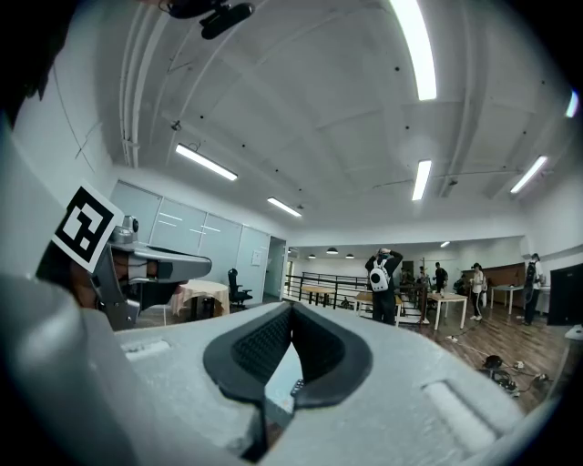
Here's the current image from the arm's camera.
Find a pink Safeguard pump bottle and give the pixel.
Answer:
not visible
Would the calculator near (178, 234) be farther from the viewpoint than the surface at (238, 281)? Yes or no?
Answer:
calculator not visible
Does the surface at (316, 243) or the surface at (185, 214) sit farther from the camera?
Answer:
surface at (316, 243)
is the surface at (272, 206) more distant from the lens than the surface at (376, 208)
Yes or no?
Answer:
yes
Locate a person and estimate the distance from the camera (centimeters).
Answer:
(379, 285), 194 centimeters
